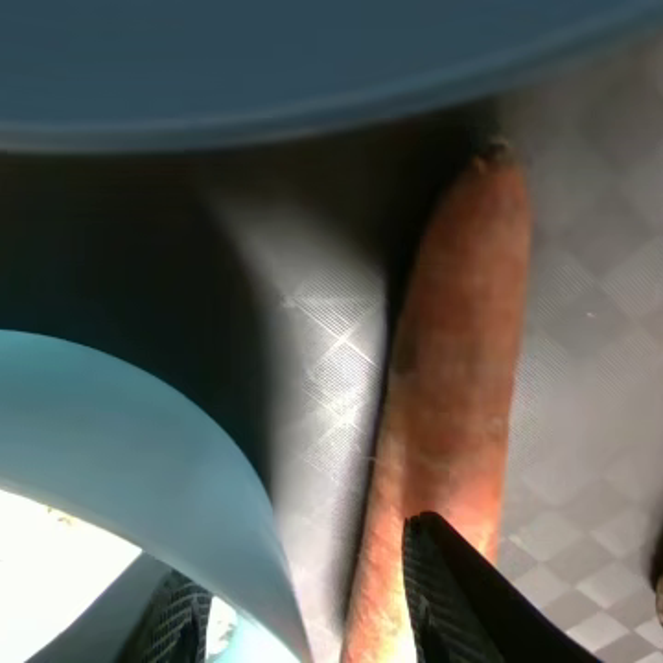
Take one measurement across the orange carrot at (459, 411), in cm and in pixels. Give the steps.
True size ≈ 2.0 cm
Opposite edges: (386, 399), (507, 419)
Size in pixels = sqrt((507 - 386)^2 + (419 - 399)^2) = 123 px
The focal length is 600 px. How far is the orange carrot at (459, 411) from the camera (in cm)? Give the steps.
Depth = focal length * true size / size in pixels = 600 * 2.0 / 123 = 9.8 cm
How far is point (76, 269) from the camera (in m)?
0.101
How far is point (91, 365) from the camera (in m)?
0.102
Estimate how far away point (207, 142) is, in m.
0.092
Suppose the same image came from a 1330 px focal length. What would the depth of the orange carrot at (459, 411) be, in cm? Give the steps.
Depth = focal length * true size / size in pixels = 1330 * 2.0 / 123 = 21.6 cm
